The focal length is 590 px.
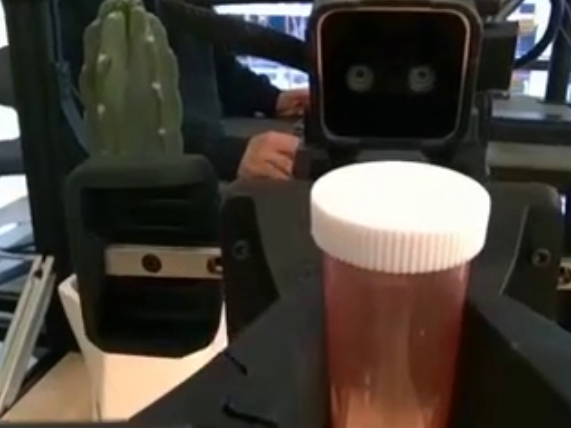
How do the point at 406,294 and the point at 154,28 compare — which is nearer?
the point at 406,294

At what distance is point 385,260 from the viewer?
0.270ft

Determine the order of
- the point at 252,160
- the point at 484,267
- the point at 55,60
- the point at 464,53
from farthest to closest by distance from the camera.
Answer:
the point at 252,160 > the point at 55,60 > the point at 464,53 > the point at 484,267

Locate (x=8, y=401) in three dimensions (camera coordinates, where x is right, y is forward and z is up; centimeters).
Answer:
(-25.1, 56.1, -17.0)

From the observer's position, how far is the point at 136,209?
0.182m

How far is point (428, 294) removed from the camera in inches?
3.31

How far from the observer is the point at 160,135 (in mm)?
412

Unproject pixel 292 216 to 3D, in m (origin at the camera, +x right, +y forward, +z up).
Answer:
(0.002, 0.158, -0.001)

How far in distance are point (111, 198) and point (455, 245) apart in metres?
0.126

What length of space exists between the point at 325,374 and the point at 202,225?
9.7 centimetres

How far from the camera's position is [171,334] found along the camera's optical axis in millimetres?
194

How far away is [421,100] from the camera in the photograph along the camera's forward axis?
0.599 feet

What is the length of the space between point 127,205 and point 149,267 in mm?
21

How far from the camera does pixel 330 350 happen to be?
9.2 centimetres

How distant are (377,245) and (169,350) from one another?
0.128 meters

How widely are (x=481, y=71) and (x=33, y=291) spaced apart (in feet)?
1.733

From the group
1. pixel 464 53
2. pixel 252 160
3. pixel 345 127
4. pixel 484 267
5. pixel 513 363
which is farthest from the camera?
pixel 252 160

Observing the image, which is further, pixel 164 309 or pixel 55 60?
pixel 55 60

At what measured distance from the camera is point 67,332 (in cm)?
62.9

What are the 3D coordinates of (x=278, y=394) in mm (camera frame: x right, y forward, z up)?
(-1, 64, -19)

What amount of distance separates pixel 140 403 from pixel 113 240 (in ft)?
1.070

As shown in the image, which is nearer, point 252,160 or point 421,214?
point 421,214

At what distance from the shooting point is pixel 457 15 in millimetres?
163
